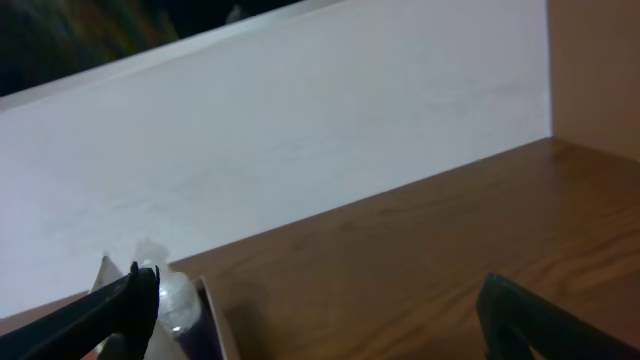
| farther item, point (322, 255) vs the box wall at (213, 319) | Point (322, 255) |
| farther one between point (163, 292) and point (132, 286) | Point (163, 292) |
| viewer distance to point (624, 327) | 11 inches |
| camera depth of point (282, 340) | 15 inches |
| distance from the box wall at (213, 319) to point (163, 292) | 2 inches |
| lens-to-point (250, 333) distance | 16 inches |
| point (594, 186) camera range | 19 inches |
